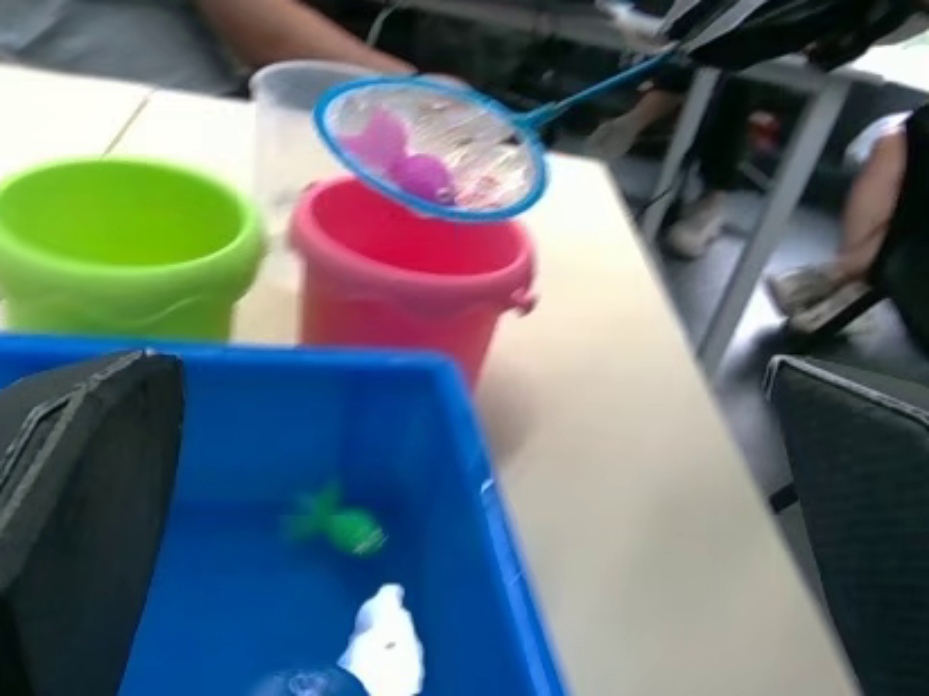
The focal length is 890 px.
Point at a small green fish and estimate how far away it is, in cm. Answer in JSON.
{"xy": [322, 516], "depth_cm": 34.1}
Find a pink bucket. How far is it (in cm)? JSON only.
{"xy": [401, 279], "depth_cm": 35.6}
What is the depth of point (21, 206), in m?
0.372
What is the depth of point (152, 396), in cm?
8.7
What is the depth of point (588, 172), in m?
0.705
